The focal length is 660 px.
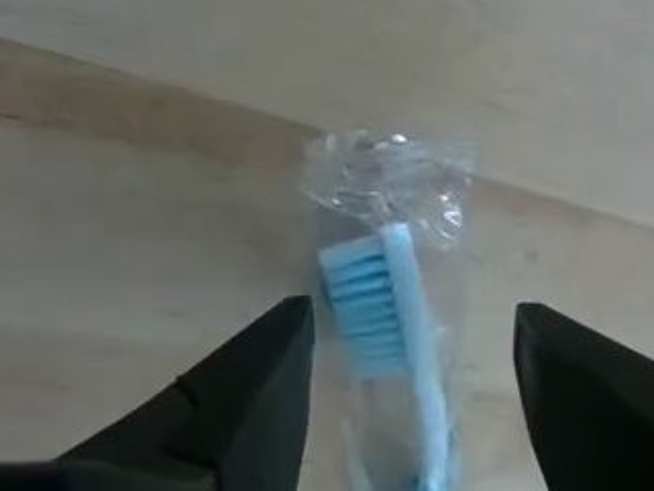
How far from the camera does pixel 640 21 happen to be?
0.102 metres

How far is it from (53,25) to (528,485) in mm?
153

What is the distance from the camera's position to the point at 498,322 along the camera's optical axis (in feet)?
0.438

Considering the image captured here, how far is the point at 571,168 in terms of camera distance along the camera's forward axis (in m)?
0.116

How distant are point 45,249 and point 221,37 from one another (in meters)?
0.042

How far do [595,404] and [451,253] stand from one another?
47mm

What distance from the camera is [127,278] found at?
0.107 m

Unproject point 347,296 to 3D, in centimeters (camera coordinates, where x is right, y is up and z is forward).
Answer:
(0.4, -0.9, 11.5)

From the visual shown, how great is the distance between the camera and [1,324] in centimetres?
10.6

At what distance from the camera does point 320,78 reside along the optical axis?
95 mm

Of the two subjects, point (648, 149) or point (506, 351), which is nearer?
point (648, 149)

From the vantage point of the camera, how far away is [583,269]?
0.430 ft

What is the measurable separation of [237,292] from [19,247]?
0.113ft

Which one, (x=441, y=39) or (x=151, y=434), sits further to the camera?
(x=441, y=39)

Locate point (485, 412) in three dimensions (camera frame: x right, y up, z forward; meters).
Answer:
(0.036, -0.037, 0.149)

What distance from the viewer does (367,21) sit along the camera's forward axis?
92mm

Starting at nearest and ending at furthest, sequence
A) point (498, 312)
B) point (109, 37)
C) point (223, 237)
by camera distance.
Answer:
point (109, 37), point (223, 237), point (498, 312)

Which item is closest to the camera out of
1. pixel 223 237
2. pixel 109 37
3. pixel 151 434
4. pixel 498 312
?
pixel 151 434

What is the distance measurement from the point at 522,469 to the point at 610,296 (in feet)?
0.179

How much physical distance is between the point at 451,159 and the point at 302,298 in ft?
0.110

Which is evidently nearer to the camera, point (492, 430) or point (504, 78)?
point (504, 78)

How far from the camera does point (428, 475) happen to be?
144 millimetres

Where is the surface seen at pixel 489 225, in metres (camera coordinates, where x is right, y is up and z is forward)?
(0.030, 0.004, 0.119)
